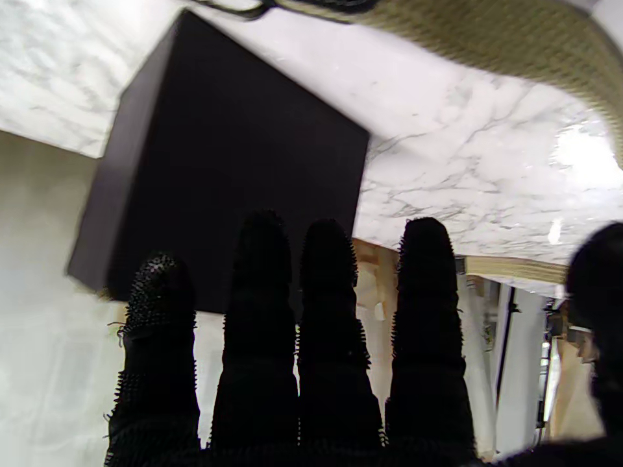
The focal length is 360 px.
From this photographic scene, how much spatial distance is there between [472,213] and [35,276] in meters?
0.596

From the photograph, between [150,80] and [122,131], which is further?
[122,131]

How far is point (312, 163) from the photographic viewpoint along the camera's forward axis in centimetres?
22.7

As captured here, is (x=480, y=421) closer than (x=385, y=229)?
No

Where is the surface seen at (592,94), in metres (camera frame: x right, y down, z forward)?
(0.115, -0.057, 0.139)

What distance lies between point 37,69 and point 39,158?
1.160 feet

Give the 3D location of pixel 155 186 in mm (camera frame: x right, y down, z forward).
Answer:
(-73, -22, 170)

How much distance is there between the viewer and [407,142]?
26.6cm

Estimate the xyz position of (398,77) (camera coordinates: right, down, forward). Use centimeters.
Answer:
(4.9, -8.7, 19.6)

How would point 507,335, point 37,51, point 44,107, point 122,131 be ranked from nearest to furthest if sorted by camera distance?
point 122,131, point 37,51, point 44,107, point 507,335

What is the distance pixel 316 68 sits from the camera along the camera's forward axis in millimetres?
204

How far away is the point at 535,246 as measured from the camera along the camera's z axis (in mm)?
480

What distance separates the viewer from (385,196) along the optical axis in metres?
0.398

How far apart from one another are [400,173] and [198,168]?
0.665 feet

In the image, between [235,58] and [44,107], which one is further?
[44,107]

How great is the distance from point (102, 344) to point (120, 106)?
0.426 m

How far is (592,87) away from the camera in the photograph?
0.449ft

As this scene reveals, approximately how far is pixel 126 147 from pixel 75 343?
0.462m

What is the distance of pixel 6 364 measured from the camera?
1.585 feet

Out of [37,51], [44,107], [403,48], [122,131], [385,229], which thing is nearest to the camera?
[403,48]

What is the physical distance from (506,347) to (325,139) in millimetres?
1577

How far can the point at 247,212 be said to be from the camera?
0.652ft

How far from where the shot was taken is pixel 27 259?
1.706ft
